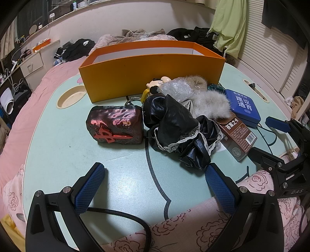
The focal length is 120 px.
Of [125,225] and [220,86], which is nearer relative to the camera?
[125,225]

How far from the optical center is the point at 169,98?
104 mm

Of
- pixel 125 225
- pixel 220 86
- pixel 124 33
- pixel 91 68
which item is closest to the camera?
pixel 125 225

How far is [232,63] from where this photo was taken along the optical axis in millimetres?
868

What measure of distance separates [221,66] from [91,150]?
0.786 feet

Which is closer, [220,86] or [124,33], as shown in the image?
[220,86]

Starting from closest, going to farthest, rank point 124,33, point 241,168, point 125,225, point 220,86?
point 125,225
point 241,168
point 220,86
point 124,33

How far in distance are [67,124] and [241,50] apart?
1282mm

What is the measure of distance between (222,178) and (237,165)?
0.06 meters

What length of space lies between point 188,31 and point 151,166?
142.1 centimetres

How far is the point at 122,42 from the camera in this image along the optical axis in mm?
807

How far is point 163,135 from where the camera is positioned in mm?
101

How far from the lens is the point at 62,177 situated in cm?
9.9

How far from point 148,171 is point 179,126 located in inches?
2.16

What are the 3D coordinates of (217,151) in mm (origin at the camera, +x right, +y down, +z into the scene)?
(73, 30, 125)

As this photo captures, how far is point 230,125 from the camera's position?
0.12 m

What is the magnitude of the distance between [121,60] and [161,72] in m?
0.06

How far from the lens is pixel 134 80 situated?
6.52 inches

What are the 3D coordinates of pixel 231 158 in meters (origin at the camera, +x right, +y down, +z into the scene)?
(0.092, 0.038, 0.118)

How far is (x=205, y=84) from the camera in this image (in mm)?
163

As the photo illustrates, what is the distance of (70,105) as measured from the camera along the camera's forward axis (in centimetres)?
18.0

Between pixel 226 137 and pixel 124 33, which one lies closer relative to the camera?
pixel 226 137

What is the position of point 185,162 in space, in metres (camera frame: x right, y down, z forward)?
(0.028, 0.033, 0.102)
